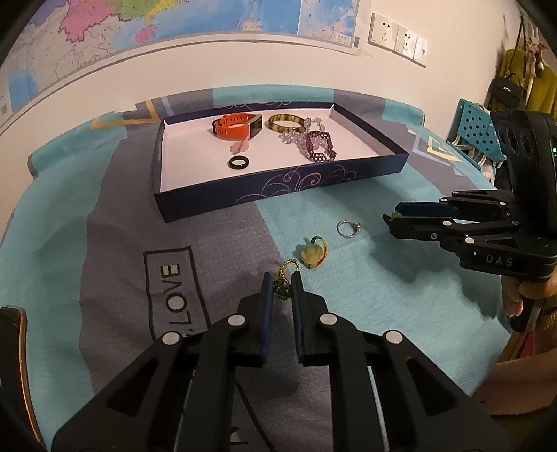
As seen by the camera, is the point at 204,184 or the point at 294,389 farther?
the point at 204,184

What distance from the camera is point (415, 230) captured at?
0.456ft

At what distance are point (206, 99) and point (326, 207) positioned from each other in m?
0.29

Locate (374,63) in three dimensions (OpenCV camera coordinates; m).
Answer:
(0.229, -0.389, 0.371)

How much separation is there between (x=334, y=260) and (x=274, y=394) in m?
0.10

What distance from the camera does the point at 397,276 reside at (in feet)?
0.49

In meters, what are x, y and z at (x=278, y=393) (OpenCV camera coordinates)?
(-0.001, 0.094, 0.092)

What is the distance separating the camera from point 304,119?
0.34 meters

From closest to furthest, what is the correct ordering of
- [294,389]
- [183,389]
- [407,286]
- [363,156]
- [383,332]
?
[183,389]
[294,389]
[383,332]
[407,286]
[363,156]

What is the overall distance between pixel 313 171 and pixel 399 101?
51.9 cm

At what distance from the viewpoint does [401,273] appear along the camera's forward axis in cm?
15.4

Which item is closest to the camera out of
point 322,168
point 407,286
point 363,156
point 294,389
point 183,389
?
point 183,389

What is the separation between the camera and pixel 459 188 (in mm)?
264

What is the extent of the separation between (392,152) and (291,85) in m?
0.25

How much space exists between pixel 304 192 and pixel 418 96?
0.61 meters

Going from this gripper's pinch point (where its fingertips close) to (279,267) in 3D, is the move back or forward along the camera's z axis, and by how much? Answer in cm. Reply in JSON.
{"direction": "forward", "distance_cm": 2.0}

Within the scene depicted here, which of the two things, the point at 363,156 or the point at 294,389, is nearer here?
the point at 294,389

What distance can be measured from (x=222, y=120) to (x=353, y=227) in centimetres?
22.9

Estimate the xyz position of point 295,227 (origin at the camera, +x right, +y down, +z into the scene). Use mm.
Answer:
(12, 3, 176)

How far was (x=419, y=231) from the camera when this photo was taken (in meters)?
0.14

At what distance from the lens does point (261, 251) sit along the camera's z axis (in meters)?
0.16

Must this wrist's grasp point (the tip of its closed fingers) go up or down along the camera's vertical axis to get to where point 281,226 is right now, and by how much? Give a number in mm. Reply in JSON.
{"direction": "up", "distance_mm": 33}

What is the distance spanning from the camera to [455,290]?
14.2 cm

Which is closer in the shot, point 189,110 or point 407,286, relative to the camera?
point 407,286

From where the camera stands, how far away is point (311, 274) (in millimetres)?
149

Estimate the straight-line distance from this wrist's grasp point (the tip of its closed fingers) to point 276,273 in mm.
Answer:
15

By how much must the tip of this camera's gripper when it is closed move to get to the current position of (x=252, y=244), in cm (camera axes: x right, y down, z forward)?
(-2.0, -2.0, 3.1)
